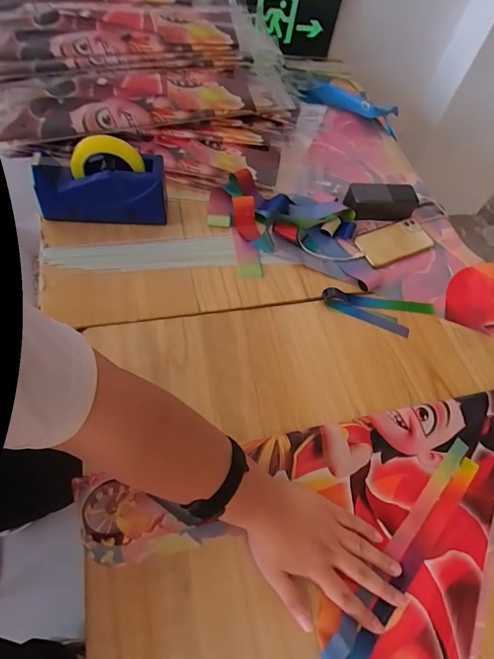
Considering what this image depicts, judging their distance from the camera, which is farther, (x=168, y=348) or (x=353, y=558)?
(x=168, y=348)

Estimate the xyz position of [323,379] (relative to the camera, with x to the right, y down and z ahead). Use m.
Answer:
(0.115, 0.074, 0.574)

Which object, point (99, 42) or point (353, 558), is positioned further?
point (99, 42)

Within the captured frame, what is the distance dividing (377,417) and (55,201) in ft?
1.927

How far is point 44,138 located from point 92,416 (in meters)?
0.605

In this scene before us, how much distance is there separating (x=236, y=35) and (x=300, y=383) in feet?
2.348

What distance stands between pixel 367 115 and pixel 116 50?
0.549m

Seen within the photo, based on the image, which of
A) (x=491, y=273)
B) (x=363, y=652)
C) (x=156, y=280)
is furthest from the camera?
(x=491, y=273)

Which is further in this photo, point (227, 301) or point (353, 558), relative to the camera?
point (227, 301)

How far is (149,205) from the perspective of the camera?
63.2 cm

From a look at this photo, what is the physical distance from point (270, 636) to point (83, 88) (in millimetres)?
870

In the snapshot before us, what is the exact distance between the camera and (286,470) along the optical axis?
1.600 ft

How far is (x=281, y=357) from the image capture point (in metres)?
0.581

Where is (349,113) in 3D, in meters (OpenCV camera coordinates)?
(0.242, -0.507, 0.902)

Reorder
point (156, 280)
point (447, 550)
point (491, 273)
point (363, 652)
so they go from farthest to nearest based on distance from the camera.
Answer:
point (491, 273) > point (156, 280) > point (447, 550) > point (363, 652)

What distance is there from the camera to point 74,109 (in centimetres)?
67.7

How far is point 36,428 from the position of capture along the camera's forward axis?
0.862 feet

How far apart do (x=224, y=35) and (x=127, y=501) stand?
2.720 feet

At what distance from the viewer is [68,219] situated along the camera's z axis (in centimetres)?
63.6

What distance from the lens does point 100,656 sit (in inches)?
15.03

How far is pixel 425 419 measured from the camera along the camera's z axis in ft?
1.785

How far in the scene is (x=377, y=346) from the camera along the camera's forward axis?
0.609 metres

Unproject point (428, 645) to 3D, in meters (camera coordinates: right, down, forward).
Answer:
(0.194, 0.339, 0.411)
